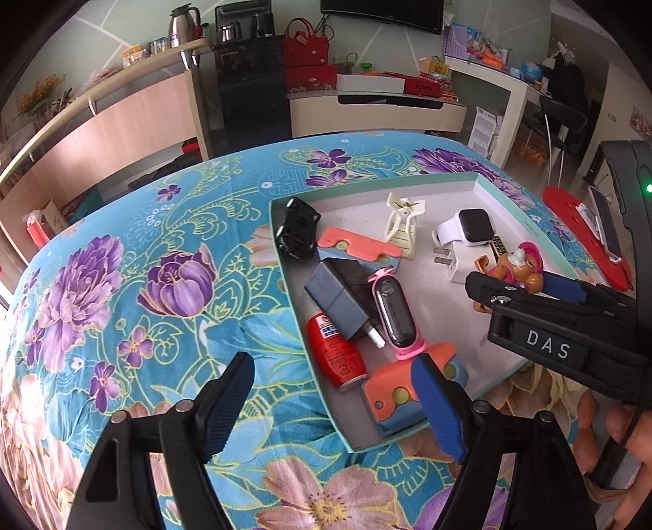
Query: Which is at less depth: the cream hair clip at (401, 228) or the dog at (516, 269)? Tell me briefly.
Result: I'd say the dog.
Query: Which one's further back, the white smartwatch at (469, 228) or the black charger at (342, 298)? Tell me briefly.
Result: Probably the white smartwatch.
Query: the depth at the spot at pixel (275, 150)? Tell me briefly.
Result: Its depth is about 13.9 inches.
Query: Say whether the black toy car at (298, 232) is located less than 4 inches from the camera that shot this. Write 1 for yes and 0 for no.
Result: 0
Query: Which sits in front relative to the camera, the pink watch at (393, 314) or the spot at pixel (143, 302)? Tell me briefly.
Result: The pink watch at (393, 314) is nearer.
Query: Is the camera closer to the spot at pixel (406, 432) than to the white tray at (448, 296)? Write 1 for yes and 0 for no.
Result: 1
